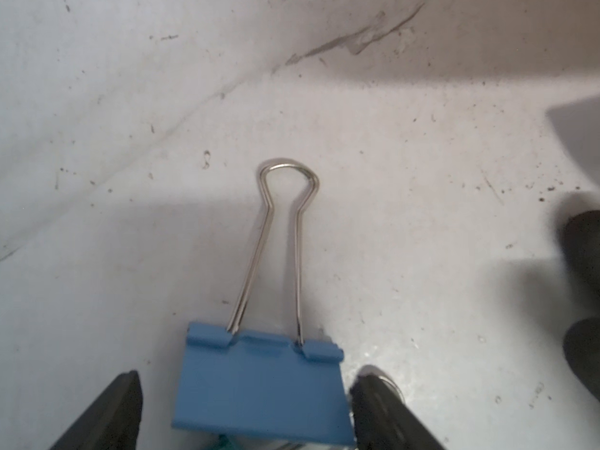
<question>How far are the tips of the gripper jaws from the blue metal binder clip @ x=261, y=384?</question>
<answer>0.3 centimeters.</answer>
